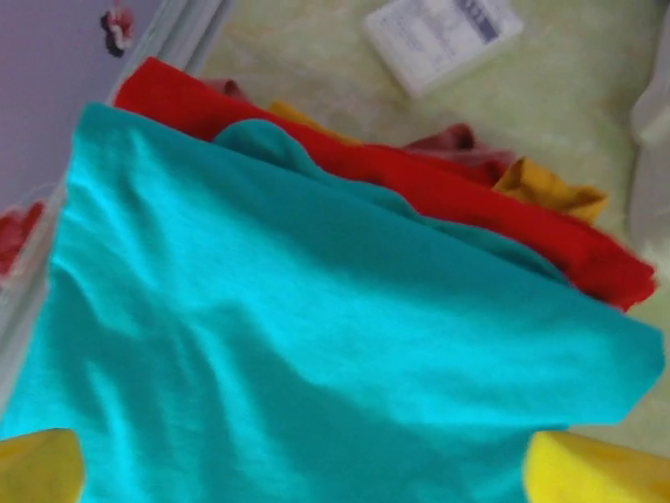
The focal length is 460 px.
the red t-shirt @ (450, 205) lateral side relative to the gripper:
right
the teal-green t-shirt @ (309, 352) sideways correction:
2 mm right
remaining stroke from the gripper tips to the teal-green t-shirt @ (309, 352):
73 mm
remaining stroke from the gripper tips to the red t-shirt @ (450, 205):
116 mm
